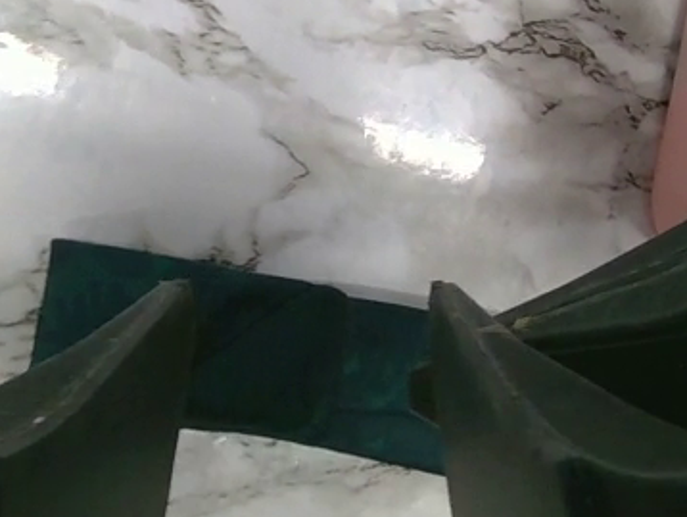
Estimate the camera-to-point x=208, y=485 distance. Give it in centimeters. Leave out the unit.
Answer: 20.8
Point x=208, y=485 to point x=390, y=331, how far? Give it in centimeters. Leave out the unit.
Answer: 6.5
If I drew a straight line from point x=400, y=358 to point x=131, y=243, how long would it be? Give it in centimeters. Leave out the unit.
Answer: 8.0
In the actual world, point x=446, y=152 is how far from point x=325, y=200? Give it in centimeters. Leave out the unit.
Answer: 4.1
